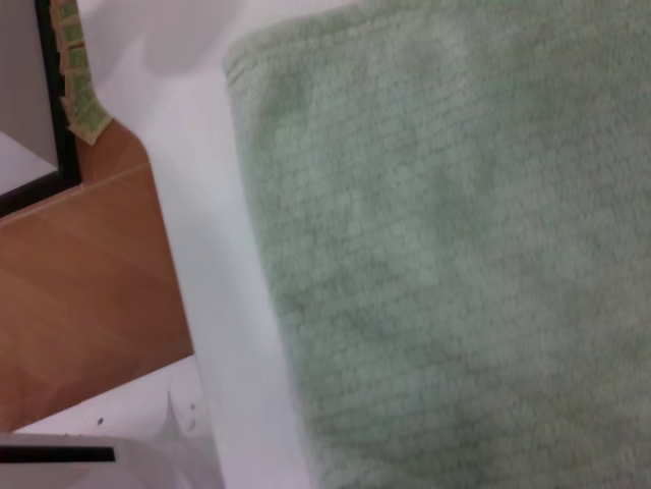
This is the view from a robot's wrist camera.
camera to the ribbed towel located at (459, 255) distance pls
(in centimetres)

29.0 cm, roughly.

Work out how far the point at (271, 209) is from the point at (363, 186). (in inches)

About 2.0 in, straight-line.

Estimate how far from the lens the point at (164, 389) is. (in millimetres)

559 mm.

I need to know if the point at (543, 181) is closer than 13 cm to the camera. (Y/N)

N.

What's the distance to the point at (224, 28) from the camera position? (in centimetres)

About 37.1 cm.

